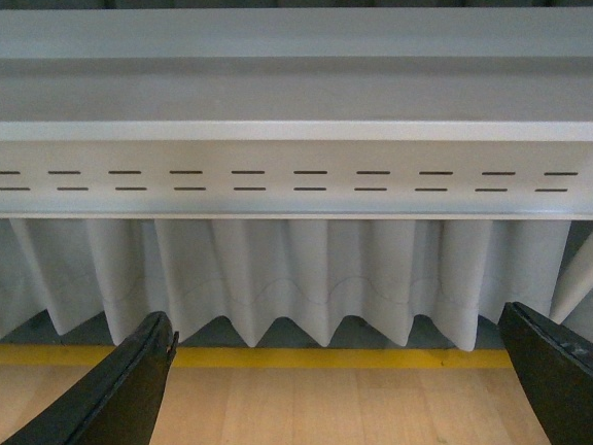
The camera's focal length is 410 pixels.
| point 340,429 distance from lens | 27.0 inches. |
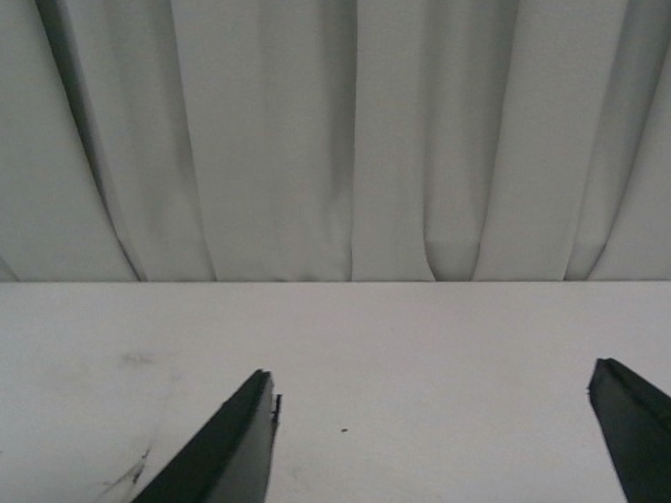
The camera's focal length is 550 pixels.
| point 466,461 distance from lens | 15.2 inches. |
